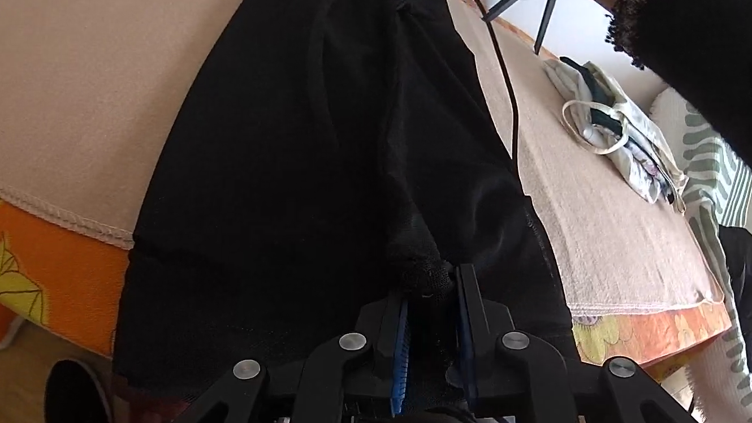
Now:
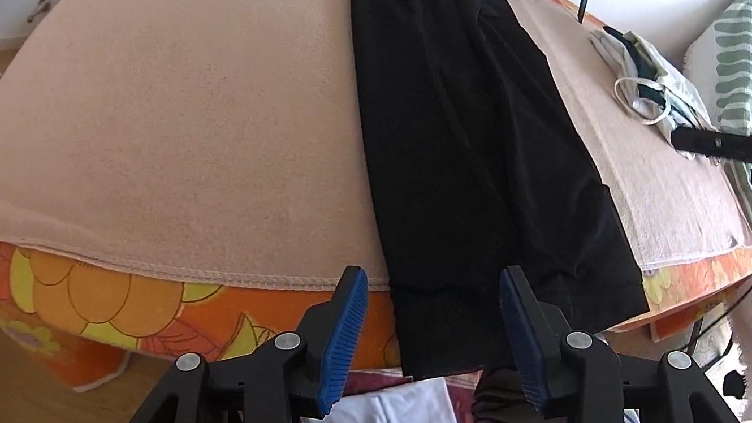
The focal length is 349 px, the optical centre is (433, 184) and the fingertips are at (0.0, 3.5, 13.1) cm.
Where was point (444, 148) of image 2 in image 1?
[294, 109]
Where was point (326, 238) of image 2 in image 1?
[102, 174]
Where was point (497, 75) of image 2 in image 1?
[396, 52]
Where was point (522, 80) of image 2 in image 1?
[432, 67]
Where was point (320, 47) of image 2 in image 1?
[205, 7]
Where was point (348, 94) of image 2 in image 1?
[208, 46]
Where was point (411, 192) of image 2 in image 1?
[222, 144]
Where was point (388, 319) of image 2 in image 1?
[114, 282]
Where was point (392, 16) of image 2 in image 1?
out of view
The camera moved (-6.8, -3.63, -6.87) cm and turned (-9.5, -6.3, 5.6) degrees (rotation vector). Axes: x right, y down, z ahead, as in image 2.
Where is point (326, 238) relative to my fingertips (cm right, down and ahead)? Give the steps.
In image 1: (102, 174)
Lens distortion: too large to triangulate
Estimated depth ≈ 17.5 cm
Right of the camera ≈ -5.6 cm
Down from the camera ≈ 2.8 cm
Offset = (right, down, depth) − fingertips = (-5.6, 2.8, 17.5) − (0.0, 3.5, 13.1) = (-5.6, -0.7, 4.4) cm
Between the fingers? no
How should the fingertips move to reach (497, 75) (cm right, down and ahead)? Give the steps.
In image 1: (396, 52)
Lens distortion: small
Without the rotation = (396, 52) rotated by (9.5, 6.3, -5.6) degrees = (417, -15)
Shift in y = -15 − 75 = -90 px
Pixels from centre = -15 − 184 = -199 px
Depth = (focal length × move down − pixels from centre × move ahead) ÷ shift = (349 × (-3.63) − (-199) × (-6.87)) ÷ (-90) = (-1266.87 − 1367.13) ÷ (-90) = -2634 ÷ (-90) = 29.3 cm
Right of the camera ≈ 5.7 cm
Down from the camera ≈ -9.6 cm
Offset = (right, down, depth) − fingertips = (5.7, -9.6, 29.3) − (0.0, 3.5, 13.1) = (5.7, -13.1, 16.2) cm
Between the fingers? no
